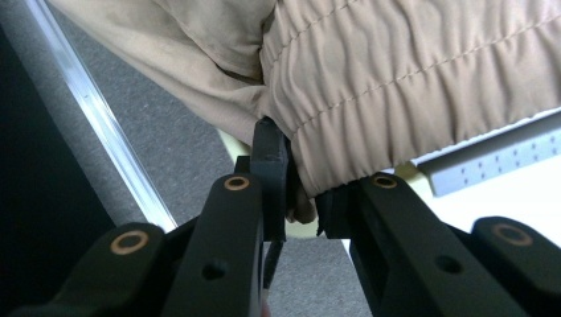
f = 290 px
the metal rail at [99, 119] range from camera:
90.3 cm
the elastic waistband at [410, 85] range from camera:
7.2 cm
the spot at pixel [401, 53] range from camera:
7.2 cm
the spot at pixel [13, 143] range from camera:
77.6 cm
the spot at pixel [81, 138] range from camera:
92.6 cm
